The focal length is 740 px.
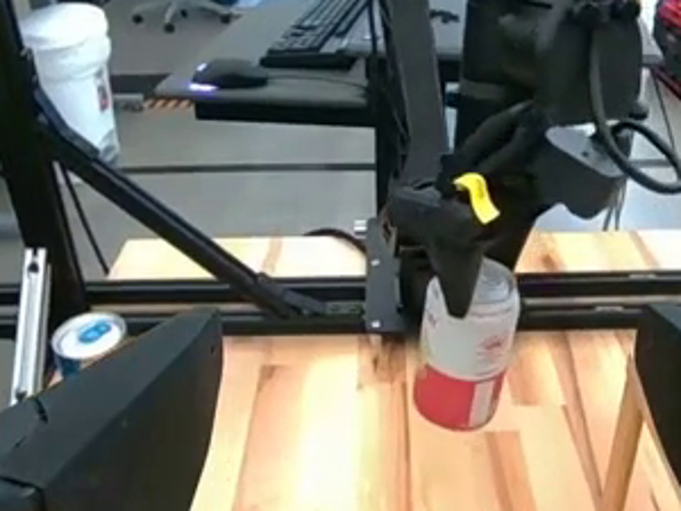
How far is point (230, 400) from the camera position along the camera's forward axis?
0.68m

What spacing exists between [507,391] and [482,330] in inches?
7.30

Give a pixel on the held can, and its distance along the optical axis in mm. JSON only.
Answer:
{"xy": [466, 357], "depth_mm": 521}

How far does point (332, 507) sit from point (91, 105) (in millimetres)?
2614

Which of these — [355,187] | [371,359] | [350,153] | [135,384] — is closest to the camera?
[135,384]

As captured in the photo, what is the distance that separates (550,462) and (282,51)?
2.828 ft

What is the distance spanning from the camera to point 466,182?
448mm

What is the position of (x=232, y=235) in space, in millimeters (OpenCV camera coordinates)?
(-375, -74, 2584)

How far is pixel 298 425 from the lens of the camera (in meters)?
0.65

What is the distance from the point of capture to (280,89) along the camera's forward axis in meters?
1.17

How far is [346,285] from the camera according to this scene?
31.21 inches

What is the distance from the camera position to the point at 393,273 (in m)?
0.80

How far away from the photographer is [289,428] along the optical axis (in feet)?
2.12

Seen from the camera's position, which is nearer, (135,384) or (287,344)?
(135,384)

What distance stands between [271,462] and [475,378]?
193 millimetres

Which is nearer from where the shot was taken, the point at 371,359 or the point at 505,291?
the point at 505,291

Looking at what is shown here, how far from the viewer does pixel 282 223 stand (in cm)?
263.2

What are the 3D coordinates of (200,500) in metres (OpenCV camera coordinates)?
(-0.108, 0.190, 0.586)
